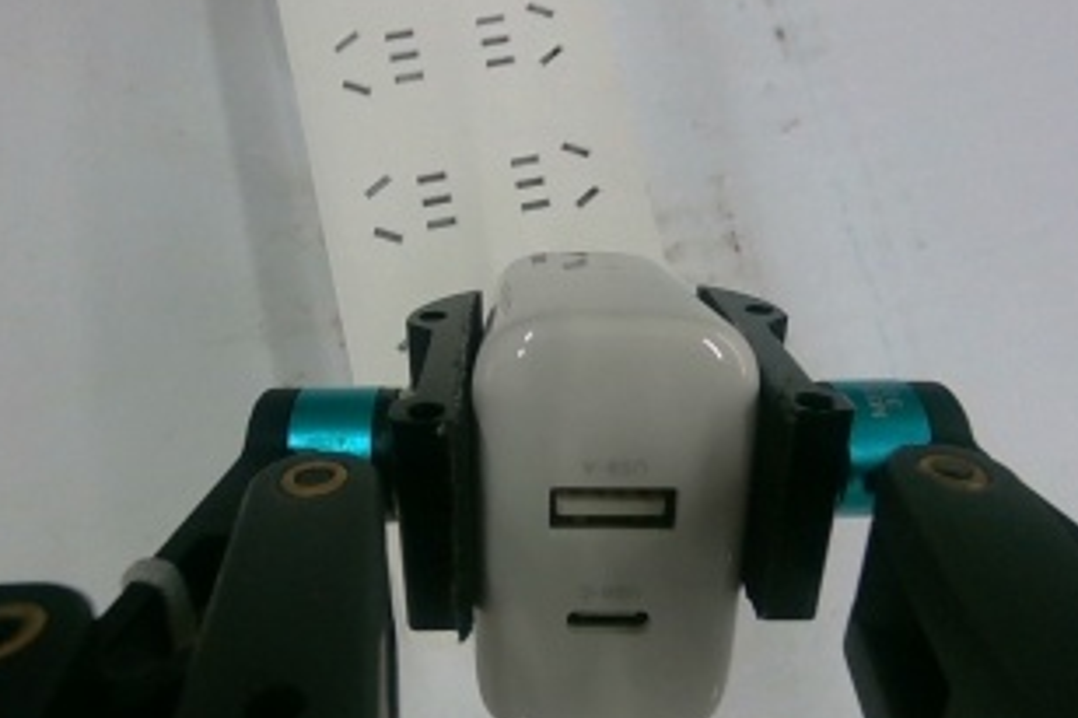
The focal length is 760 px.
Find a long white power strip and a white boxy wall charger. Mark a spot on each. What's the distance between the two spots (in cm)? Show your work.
Long white power strip: at (460, 82), depth ≈ 20.2 cm
White boxy wall charger: at (617, 380), depth ≈ 8.8 cm
Offset in the image plane ≈ 8.7 cm
Depth offset = 20.2 - 8.8 = 11.4 cm
Straight-line distance = √(offset in the image plane² + depth offset²) = √(8.7² + 11.4²) = 14.3 cm
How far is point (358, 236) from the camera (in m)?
0.193
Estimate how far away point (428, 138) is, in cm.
19.9
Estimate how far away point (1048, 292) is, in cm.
23.8
